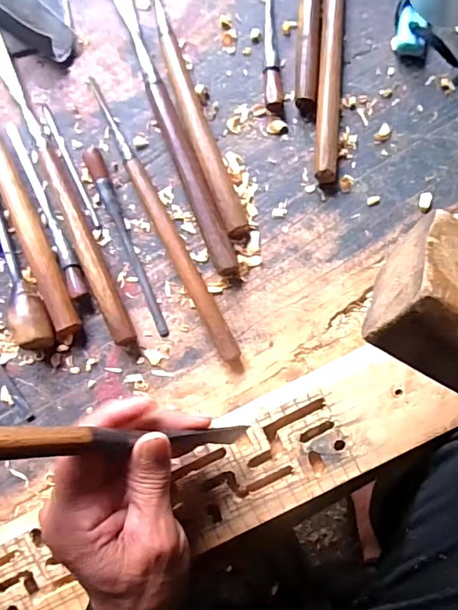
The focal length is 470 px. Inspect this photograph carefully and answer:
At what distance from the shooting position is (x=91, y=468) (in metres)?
0.249

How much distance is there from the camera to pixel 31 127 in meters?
0.413

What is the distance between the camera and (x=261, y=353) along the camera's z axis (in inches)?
14.40

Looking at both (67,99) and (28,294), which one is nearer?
(28,294)

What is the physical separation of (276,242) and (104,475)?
0.707ft

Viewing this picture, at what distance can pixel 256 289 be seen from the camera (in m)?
0.375

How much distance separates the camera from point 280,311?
0.369 metres

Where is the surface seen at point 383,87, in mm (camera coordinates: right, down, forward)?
(123, -166, 392)

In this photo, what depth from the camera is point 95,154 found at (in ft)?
1.307

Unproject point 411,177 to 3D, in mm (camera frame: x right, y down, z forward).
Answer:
(143, -97, 375)

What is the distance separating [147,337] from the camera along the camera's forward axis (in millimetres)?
378

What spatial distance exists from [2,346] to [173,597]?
0.241 meters

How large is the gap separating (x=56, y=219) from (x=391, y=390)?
0.950ft

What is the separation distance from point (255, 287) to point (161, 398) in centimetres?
11.4

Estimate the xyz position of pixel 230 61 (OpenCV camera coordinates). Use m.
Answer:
(0.005, -0.185, 0.409)

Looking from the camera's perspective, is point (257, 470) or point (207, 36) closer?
point (257, 470)

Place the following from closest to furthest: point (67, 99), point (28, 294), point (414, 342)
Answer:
point (414, 342) < point (28, 294) < point (67, 99)

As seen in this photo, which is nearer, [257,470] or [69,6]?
[257,470]

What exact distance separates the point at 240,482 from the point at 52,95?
33.8 cm

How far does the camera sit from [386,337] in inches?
8.08

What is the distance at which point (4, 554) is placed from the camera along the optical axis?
1.102 feet

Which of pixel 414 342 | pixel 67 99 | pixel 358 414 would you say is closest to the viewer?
pixel 414 342

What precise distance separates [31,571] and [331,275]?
0.311 metres
